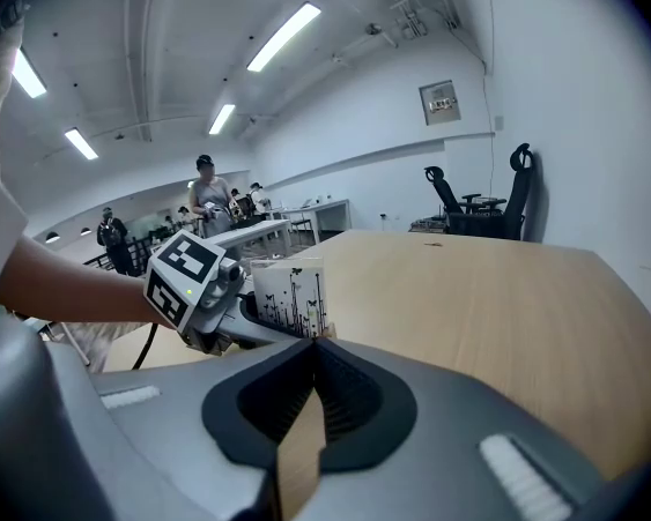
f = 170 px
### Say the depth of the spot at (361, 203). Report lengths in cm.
302.9 centimeters.

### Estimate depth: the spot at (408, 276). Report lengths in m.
Its depth is about 0.391 meters.

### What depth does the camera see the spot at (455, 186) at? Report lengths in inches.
It's roughly 74.2 inches from the lens.

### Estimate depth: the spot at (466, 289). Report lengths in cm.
Estimated at 30.2 centimeters.

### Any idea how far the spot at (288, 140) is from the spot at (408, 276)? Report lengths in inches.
Roughly 162.1 inches in a straight line.

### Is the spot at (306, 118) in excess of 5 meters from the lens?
No.

